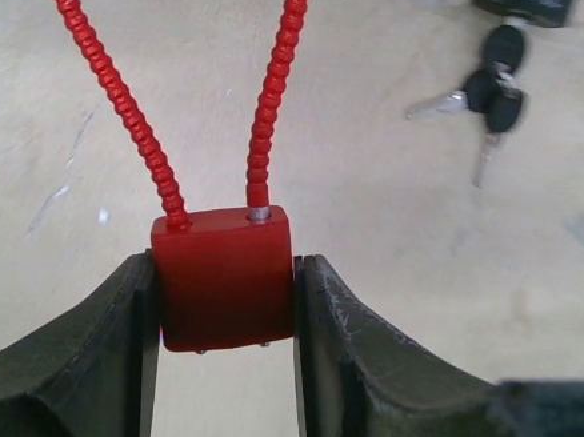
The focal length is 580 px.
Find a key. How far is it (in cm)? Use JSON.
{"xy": [507, 103], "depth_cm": 28.1}
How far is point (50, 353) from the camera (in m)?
0.082
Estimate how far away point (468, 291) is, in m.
0.323
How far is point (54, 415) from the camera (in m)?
0.061
